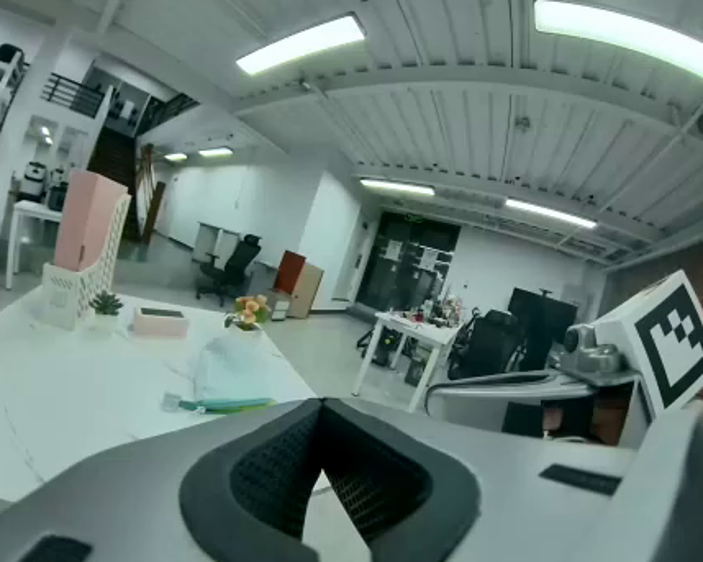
Is the pouch at (x=233, y=382) more in the foreground than the spot at pixel (x=318, y=231)? -> Yes.
Say which is nearer to the lens: the spot at pixel (x=390, y=217) or the spot at pixel (x=130, y=276). -> The spot at pixel (x=130, y=276).
For this image, determine the depth of the spot at pixel (x=448, y=174). -> Approx. 3.40 m.
Estimate the real-world distance between the pouch at (x=233, y=382) and the spot at pixel (x=358, y=161). -> Approx. 4.23 m.
